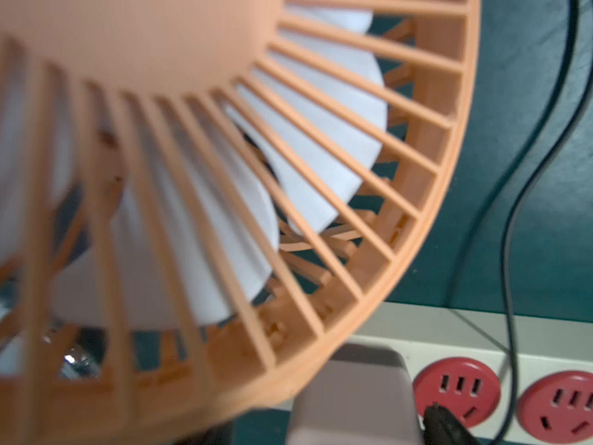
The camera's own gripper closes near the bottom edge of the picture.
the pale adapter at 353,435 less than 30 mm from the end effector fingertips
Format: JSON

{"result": true}

